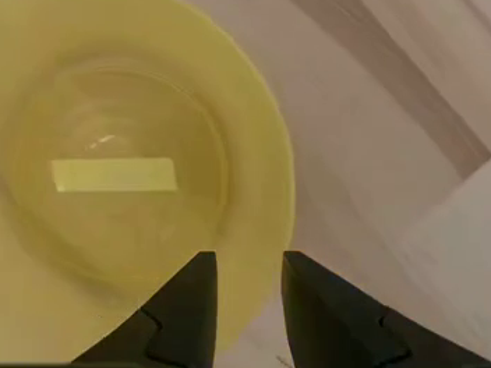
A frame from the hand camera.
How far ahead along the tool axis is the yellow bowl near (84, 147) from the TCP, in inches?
2.7 in in the pointing direction.
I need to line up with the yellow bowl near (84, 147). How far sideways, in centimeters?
From here, 5.9 cm left.
